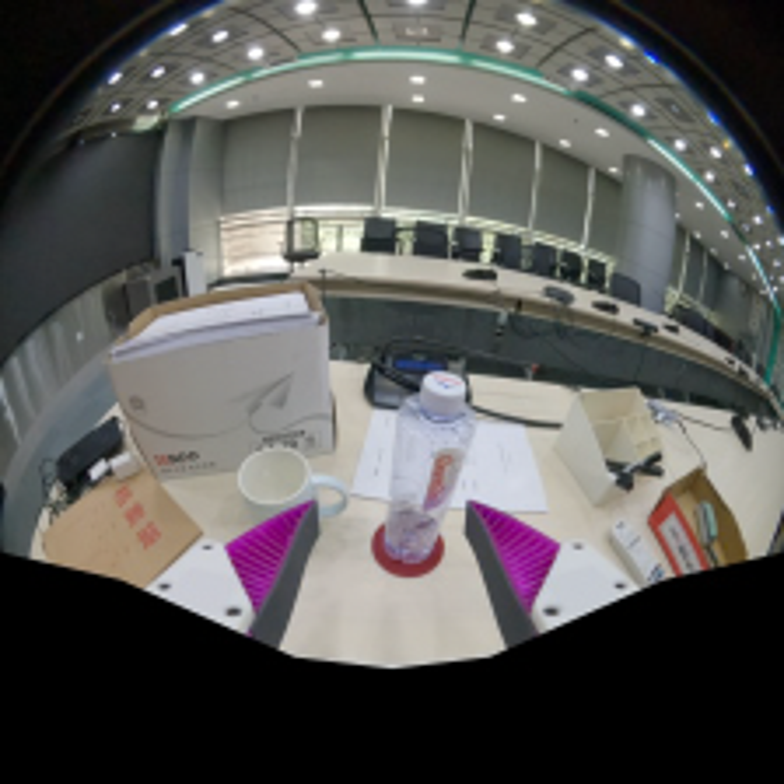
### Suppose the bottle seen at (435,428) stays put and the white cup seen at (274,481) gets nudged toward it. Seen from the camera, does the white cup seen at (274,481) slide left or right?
Right.

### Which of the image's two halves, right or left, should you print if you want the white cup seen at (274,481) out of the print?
Right.

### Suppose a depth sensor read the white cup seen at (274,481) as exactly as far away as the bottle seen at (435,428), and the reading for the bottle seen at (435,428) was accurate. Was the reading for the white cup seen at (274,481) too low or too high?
Too low.

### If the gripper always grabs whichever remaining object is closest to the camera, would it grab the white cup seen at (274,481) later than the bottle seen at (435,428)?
Yes.

